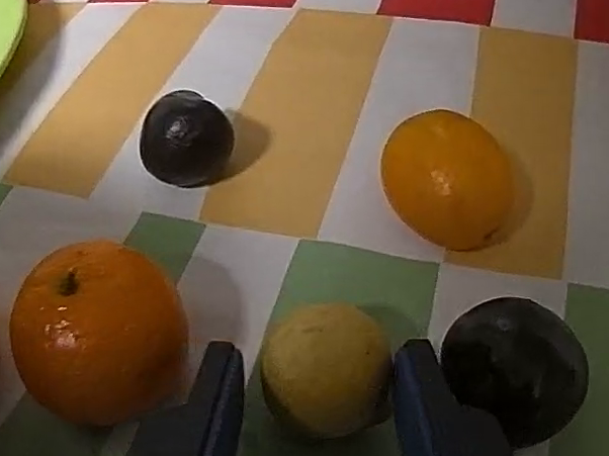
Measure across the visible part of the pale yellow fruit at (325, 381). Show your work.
True size ~ 2.7 cm
Opposite edges: (320, 302), (329, 439)
Size in the image = sqrt((329 - 320)**2 + (439 - 302)**2) = 137 px
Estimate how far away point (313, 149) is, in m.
0.184
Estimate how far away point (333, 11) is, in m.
0.233
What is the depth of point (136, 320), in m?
0.117
